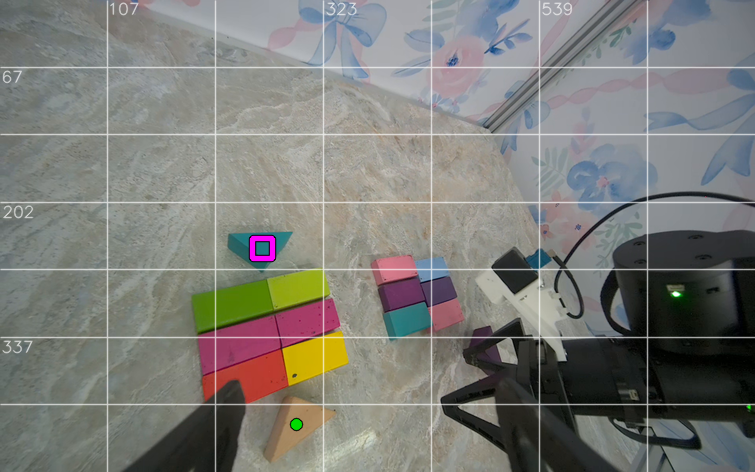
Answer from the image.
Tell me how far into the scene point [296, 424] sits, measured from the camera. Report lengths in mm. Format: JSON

{"value_mm": 206}

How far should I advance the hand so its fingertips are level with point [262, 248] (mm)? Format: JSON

{"value_mm": 155}

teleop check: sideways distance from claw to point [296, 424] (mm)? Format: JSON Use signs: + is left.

{"left_mm": 59}

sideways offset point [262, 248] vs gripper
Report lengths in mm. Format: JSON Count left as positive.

{"left_mm": 103}

